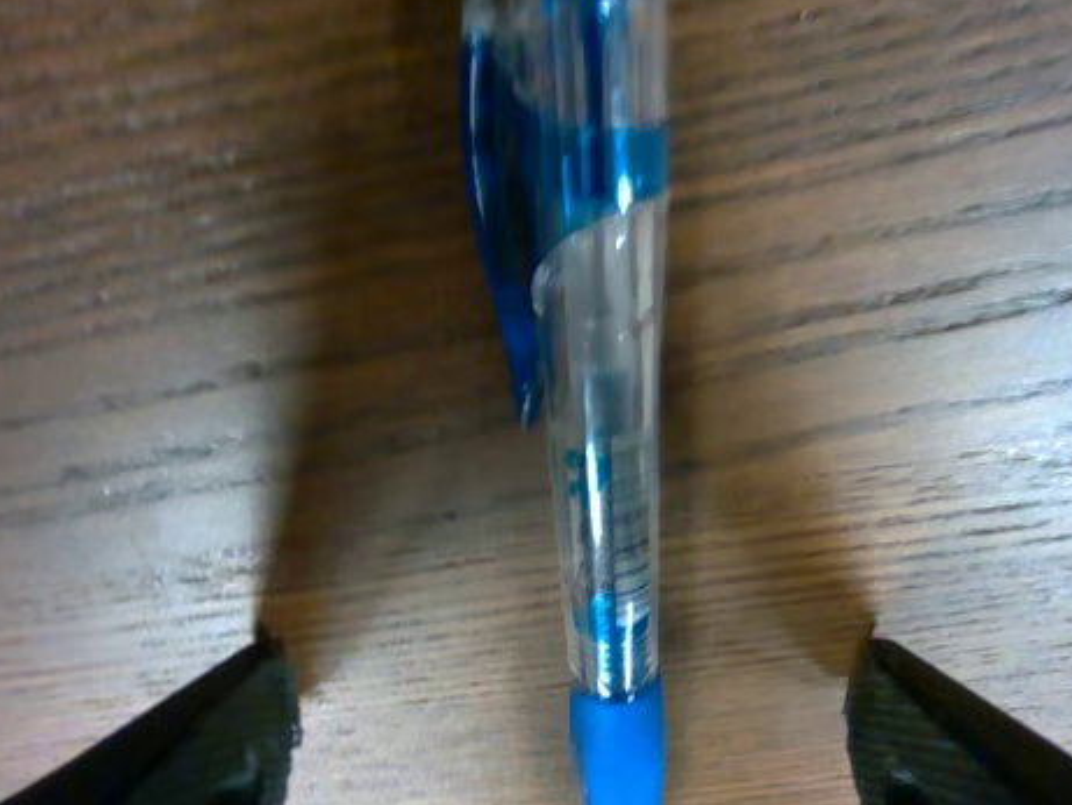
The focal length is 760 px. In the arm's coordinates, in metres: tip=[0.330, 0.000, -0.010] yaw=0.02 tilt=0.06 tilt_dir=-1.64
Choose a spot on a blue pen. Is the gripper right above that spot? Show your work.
Blue pen: pixel (563, 45)
Going straight down, the gripper lands at: (571, 676)
Offset right in the image ≈ -0.002 m
Offset up in the image ≈ 0.072 m
Image right, in the arm's axes = (cos(yaw), sin(yaw)) = (cos(0.02), sin(0.02)) = (1.000, 0.020)
Image up, in the arm's axes = (-sin(yaw), cos(yaw)) = (-0.020, 1.000)
Move = offset right × image right + offset up × image up = -0.002 × (1.000, 0.020) + 0.072 × (-0.020, 1.000) = (-0.003, 0.072) m
Goal = tip + move = (0.330, 0.000) + (-0.003, 0.072) = (0.327, 0.072) m
Distance to move = √((-0.003)² + 0.072²) = 0.072 m
Lined up (within 0.02 m)? 0.072 ≥ 0.02, so no
